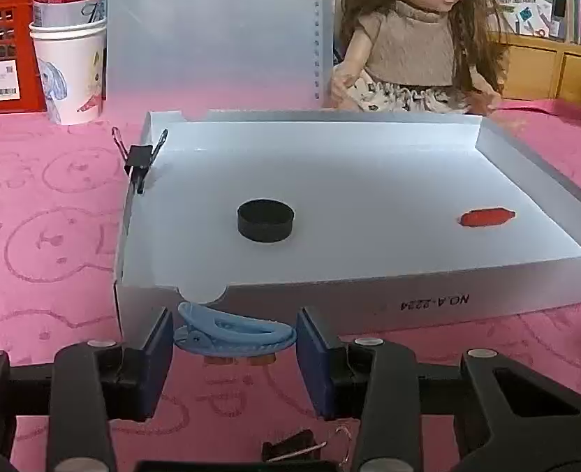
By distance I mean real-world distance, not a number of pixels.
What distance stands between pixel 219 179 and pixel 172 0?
0.702 ft

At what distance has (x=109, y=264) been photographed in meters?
0.28

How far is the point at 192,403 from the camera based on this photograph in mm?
205

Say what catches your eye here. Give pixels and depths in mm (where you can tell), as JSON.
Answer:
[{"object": "shallow white cardboard box", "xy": [380, 296], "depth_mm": 237}, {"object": "long-haired brown doll", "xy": [415, 34], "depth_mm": 488}, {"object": "black round cap", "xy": [265, 220], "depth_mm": 308}, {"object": "light blue plastic clip", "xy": [230, 334]}]

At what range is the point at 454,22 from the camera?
48.6cm

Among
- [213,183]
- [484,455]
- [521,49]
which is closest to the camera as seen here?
[484,455]

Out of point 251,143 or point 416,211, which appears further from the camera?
point 251,143

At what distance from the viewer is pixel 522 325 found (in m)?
0.26

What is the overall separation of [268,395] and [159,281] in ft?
0.30

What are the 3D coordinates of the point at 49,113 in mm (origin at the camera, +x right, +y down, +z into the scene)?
(-237, -119, 466)

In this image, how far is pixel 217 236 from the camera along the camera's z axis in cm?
30.9

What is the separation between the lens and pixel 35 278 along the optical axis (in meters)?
0.26

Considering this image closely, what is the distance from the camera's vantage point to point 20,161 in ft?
1.25

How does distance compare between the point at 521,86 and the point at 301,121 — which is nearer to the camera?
the point at 301,121

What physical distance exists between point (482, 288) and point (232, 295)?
0.12 metres

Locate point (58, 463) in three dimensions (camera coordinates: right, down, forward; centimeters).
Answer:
(-3.0, 3.1, 6.0)

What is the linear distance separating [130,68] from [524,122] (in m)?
0.44

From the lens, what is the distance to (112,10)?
44.8cm
